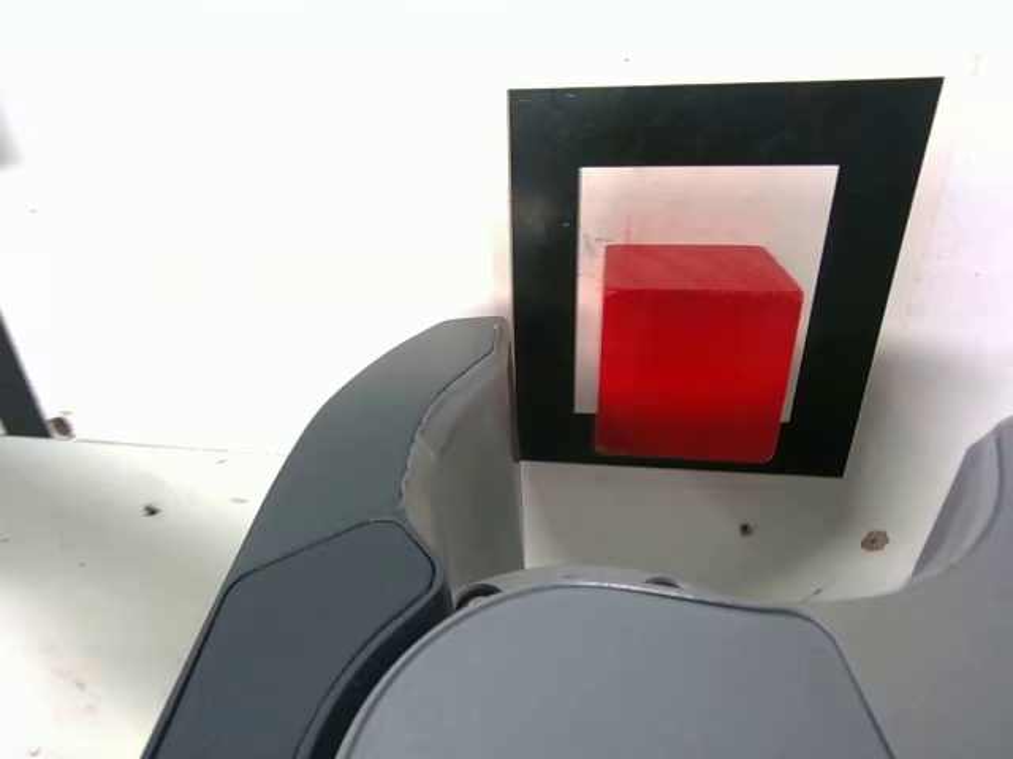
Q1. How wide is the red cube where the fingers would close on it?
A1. I'd put it at 4.0 cm.

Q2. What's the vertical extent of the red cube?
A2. It stands 3.6 cm high.

